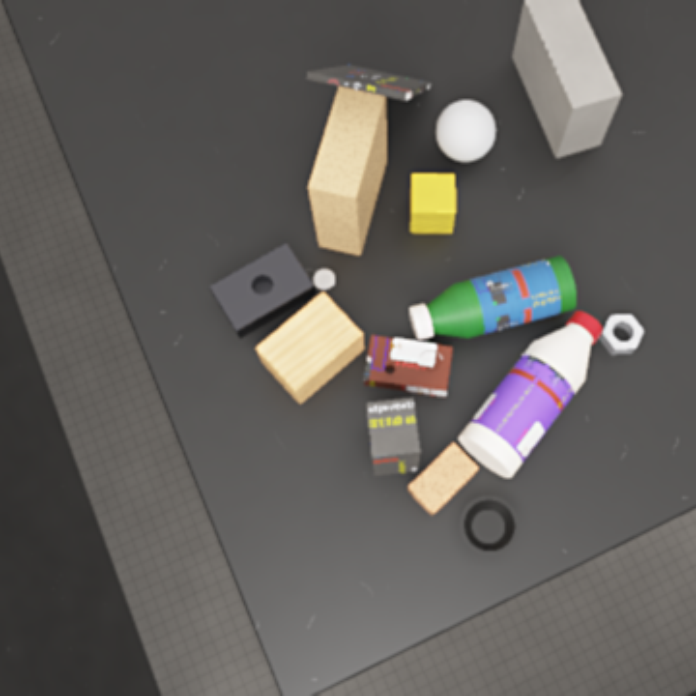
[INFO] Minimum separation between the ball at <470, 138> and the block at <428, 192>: 2.8 centimeters
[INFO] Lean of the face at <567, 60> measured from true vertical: 89 deg
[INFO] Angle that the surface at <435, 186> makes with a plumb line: 90 deg
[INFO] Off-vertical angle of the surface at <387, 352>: 90 deg
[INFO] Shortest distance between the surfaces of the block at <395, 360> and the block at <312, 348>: 0.6 centimeters
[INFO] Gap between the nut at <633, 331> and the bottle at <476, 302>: 3.3 centimeters
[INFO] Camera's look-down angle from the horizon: 73 deg
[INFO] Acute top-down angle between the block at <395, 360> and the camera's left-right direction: 10 deg
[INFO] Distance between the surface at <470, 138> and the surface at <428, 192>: 6.8 centimeters
